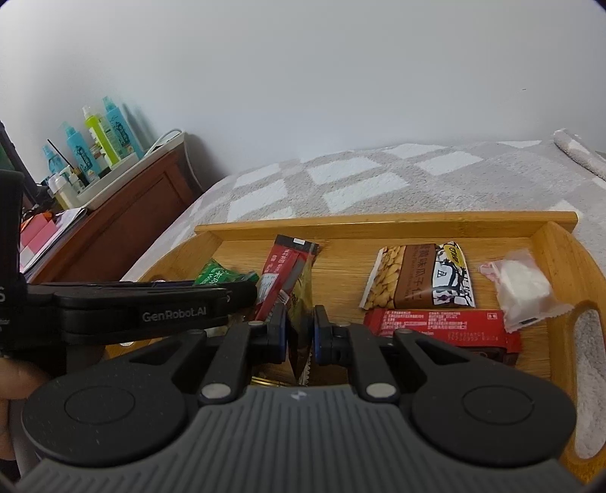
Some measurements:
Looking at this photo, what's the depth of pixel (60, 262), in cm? 34.9
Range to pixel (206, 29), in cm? 41.6
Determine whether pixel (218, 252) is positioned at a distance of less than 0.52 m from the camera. Yes.
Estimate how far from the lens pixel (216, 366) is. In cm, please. 6.5
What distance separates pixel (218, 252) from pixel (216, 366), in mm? 241
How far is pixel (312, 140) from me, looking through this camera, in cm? 51.8
